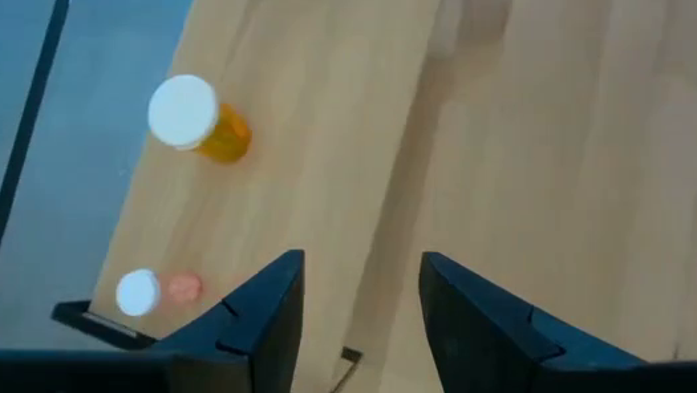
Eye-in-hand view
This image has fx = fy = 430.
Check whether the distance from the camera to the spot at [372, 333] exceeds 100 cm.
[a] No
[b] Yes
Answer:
[a] No
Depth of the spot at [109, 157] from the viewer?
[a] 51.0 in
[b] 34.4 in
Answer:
[a] 51.0 in
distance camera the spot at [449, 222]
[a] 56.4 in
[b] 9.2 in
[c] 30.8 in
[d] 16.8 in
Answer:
[d] 16.8 in
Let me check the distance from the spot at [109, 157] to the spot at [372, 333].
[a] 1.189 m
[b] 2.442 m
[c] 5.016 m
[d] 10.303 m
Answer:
[a] 1.189 m
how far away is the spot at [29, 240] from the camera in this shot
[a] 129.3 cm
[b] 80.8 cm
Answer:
[a] 129.3 cm
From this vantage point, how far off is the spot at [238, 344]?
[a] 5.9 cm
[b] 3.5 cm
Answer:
[a] 5.9 cm
